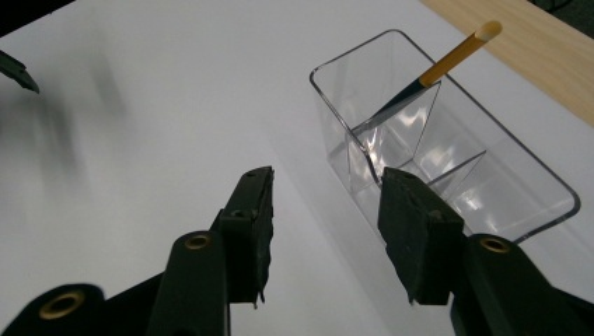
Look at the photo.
The distance from the camera to the holder at (x=505, y=210) comes out to 17.9 cm.
Comparing the spot at (x=164, y=143) and the spot at (x=100, y=32), the more distant object is the spot at (x=100, y=32).
Weighing the spot at (x=314, y=284) against the spot at (x=433, y=221) for camera distance, the nearer is the spot at (x=433, y=221).
The camera sees the spot at (x=44, y=228) at a depth of 29.3 cm.
The distance from the camera to the spot at (x=331, y=42) exceeds that to the spot at (x=500, y=252) by 25.8 cm.
